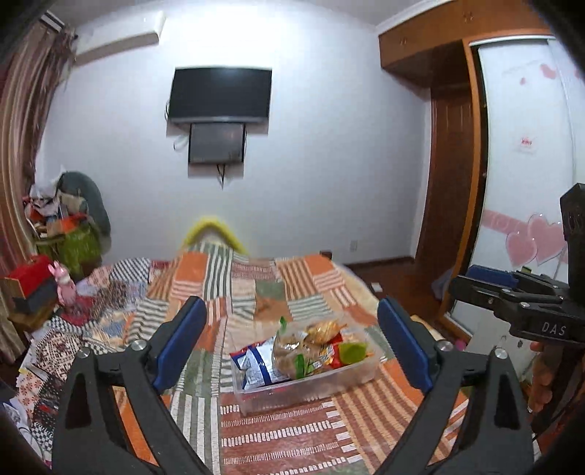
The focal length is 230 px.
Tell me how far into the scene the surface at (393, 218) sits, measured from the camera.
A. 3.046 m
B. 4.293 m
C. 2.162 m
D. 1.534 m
C
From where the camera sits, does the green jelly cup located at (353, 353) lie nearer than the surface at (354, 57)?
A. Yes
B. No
A
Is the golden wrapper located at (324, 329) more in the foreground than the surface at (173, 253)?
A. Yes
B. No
A
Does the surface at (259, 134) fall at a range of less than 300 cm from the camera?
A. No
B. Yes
B
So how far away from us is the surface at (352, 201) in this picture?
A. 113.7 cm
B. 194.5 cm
B
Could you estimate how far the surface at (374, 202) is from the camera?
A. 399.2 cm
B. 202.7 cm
B
